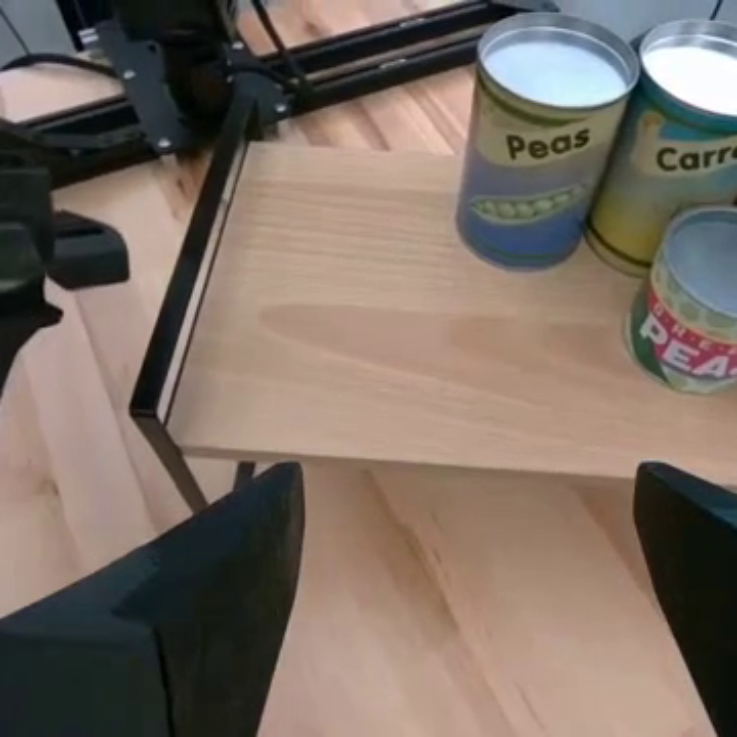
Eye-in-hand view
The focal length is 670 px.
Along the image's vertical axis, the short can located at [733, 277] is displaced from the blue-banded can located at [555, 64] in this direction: down.
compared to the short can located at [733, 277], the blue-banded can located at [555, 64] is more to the left in this shot.
